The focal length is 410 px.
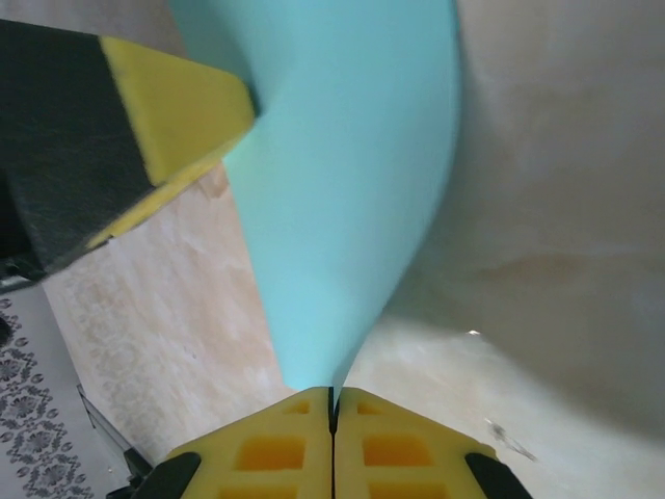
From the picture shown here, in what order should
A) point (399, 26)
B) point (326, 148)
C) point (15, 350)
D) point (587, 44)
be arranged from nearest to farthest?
1. point (587, 44)
2. point (399, 26)
3. point (326, 148)
4. point (15, 350)

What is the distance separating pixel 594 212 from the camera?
7.3cm

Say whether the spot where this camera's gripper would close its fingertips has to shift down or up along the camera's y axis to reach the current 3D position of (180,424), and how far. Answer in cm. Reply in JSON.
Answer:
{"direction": "down", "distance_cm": 9.0}

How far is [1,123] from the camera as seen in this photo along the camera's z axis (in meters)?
0.087

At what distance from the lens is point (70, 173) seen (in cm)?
9.3

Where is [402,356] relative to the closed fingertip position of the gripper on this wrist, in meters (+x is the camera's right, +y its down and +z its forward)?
(0.020, -0.006, 0.025)

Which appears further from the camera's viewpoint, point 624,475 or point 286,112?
point 286,112

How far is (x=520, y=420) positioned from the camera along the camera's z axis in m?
0.098

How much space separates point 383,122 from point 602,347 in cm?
6.7

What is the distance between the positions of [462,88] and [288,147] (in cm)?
5.7

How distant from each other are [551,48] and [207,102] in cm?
8.2

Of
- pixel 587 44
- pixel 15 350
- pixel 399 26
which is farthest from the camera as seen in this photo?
pixel 15 350

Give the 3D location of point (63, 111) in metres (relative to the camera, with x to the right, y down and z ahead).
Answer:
(-0.061, -0.032, 0.091)

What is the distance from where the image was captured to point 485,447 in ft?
0.214

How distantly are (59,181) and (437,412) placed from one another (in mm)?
113

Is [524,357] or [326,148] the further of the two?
[326,148]

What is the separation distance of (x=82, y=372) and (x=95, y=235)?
1.783 ft

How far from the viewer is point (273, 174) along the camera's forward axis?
132 millimetres

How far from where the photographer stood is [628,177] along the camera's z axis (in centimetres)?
6.8

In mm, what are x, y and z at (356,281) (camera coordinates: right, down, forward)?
(7, 8, 121)

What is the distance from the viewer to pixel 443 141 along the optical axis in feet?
0.290

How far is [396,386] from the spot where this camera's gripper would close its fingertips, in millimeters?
36

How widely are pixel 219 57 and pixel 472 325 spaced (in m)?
0.112

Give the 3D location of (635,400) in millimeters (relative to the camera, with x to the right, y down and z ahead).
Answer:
(59, 28, 78)

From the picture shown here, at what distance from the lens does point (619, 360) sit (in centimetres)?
7.8

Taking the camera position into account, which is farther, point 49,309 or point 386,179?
point 49,309

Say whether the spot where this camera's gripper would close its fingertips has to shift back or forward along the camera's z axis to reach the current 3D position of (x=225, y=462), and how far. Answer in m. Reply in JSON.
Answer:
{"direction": "back", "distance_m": 0.031}
